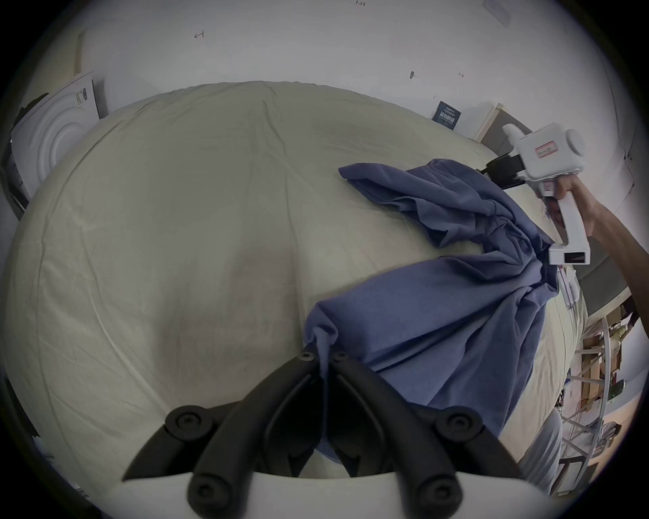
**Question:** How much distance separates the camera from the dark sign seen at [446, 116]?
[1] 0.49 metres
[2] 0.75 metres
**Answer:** [2]

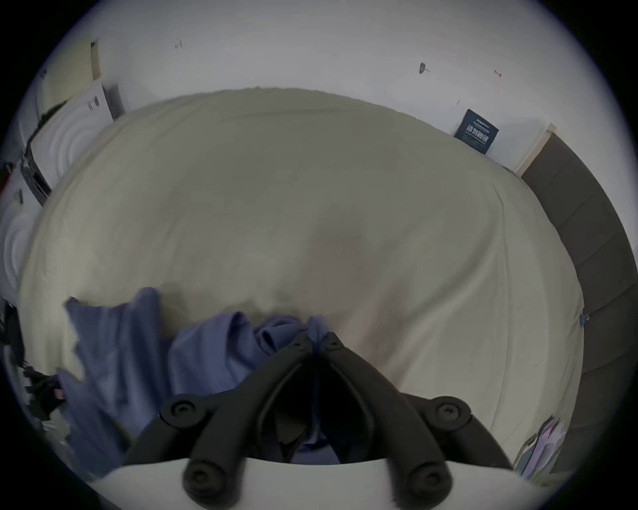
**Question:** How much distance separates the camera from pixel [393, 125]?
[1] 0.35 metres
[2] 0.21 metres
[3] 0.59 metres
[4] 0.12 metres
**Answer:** [1]

